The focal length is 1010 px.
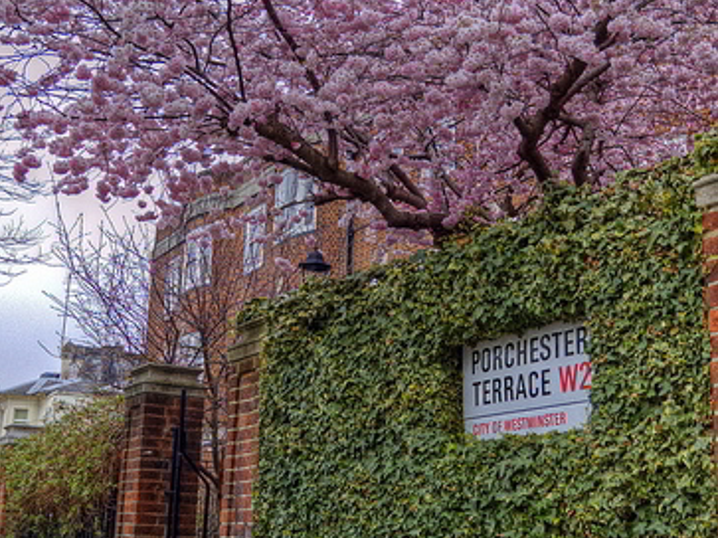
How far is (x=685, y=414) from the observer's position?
407 centimetres

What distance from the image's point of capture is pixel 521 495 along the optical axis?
4.84 metres

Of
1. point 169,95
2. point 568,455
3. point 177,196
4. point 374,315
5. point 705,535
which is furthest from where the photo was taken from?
point 177,196

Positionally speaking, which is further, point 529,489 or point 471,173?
point 471,173

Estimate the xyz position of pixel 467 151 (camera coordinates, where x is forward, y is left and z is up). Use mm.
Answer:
(9182, -995, 1077)

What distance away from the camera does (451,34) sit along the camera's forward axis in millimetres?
6825

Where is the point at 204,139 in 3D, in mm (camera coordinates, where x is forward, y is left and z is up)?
(7988, 1224, 1030)

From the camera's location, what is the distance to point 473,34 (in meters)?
6.46

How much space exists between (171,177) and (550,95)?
3.46 meters

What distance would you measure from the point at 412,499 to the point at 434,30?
3.17 metres

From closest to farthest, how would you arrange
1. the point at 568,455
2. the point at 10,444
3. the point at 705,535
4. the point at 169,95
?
the point at 705,535 → the point at 568,455 → the point at 169,95 → the point at 10,444

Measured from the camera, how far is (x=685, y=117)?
8.63 meters

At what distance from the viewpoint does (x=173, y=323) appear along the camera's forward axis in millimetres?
12393

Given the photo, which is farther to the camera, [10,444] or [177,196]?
[10,444]

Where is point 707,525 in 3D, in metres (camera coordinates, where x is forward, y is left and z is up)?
(3.90, -1.33, -0.98)

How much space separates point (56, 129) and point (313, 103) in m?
2.47

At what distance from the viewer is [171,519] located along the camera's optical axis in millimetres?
8425

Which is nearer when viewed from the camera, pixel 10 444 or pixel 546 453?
pixel 546 453

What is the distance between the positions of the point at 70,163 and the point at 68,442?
4.15m

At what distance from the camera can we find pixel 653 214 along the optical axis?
439cm

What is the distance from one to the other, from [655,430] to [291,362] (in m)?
3.32

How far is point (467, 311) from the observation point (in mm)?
5496

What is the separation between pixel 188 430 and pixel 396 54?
150 inches
